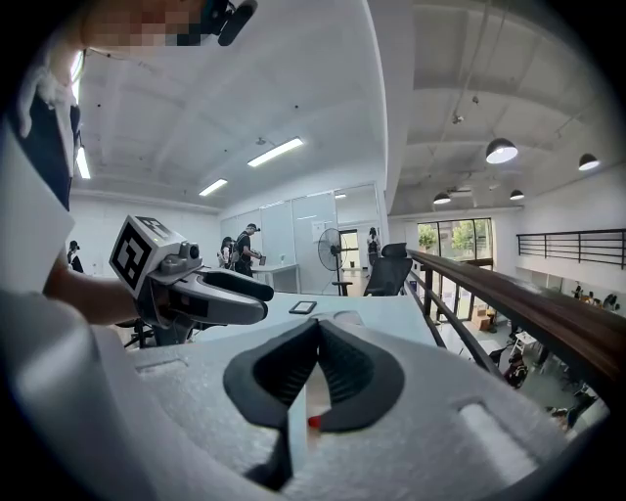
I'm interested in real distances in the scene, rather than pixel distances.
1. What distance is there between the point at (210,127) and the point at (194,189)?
2.56 metres
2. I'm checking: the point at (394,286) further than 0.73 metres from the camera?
Yes
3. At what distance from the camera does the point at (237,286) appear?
0.20 metres
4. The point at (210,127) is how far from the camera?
2.06 metres
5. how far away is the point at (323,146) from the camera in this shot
2.97 metres
